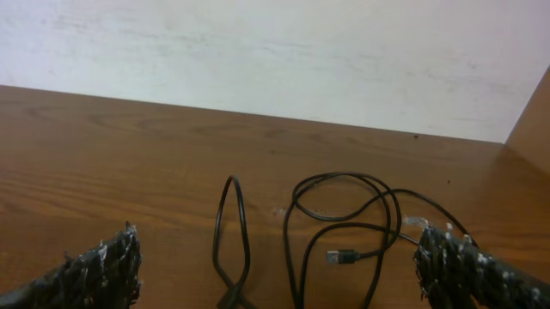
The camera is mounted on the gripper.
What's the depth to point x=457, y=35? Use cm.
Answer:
Estimated at 53.7 centimeters.
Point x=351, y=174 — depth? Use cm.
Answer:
Approximately 45.0 centimeters.
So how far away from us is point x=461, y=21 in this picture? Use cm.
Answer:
Around 52.5 centimeters.
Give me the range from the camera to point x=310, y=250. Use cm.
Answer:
I'd say 31.1 centimeters.
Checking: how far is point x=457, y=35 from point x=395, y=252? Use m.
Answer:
Just about 0.460 meters.
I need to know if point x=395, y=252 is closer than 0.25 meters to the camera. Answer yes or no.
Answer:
No.
